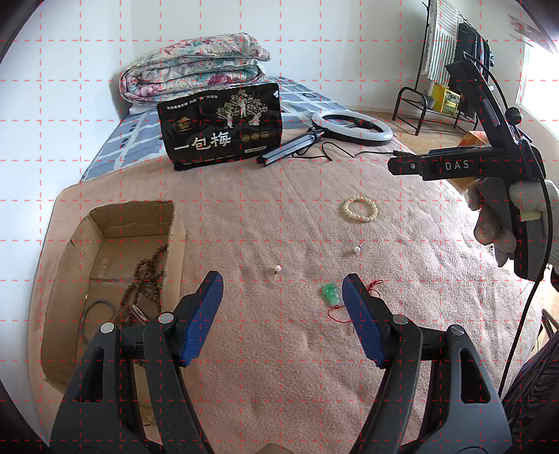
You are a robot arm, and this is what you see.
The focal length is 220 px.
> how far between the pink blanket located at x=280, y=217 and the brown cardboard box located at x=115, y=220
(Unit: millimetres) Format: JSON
{"answer_mm": 255}
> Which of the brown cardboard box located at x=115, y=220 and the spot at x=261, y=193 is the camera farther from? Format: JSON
{"answer": "spot at x=261, y=193"}
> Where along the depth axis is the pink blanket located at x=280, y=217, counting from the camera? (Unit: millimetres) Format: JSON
{"answer_mm": 323}
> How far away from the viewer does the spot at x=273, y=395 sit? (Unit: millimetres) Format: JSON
{"answer_mm": 159}
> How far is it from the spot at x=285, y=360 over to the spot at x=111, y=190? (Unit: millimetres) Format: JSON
{"answer_mm": 453}
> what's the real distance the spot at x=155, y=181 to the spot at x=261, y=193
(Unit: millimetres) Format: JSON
{"answer_mm": 224}
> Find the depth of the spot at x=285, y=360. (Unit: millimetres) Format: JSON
{"answer_mm": 184}
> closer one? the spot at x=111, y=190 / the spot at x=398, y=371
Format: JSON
{"answer": "spot at x=398, y=371"}
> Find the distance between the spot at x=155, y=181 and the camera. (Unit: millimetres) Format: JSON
{"answer_mm": 380}
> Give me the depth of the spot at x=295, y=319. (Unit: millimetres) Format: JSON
{"answer_mm": 216}
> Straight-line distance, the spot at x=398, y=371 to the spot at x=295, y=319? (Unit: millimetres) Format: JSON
{"answer_mm": 180}
